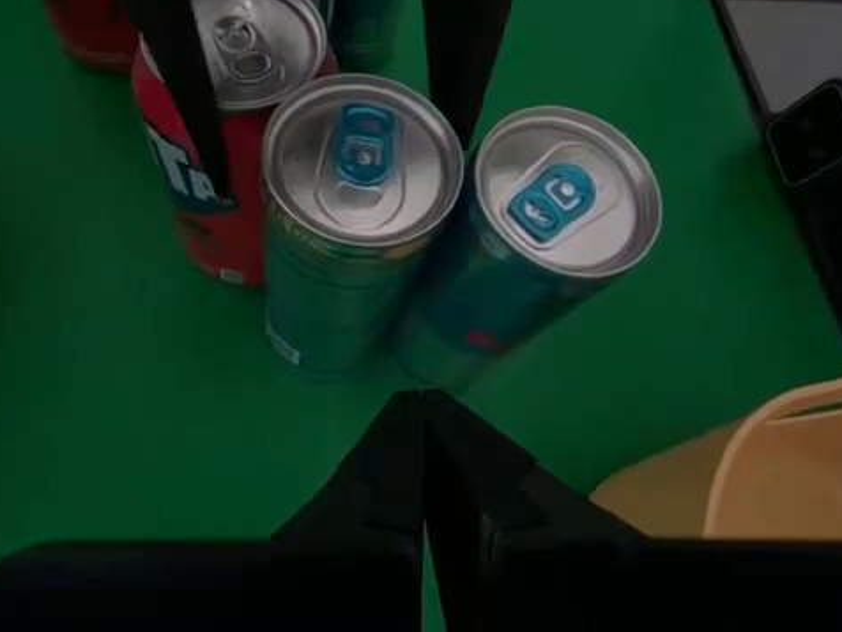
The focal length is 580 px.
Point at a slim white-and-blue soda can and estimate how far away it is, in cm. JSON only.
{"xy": [554, 223], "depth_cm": 15.1}
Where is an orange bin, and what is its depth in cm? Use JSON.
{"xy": [802, 473], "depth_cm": 27.5}
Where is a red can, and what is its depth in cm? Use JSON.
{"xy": [259, 29], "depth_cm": 17.4}
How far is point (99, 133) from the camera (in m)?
0.288
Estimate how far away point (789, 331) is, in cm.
30.4
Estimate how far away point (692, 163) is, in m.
0.334
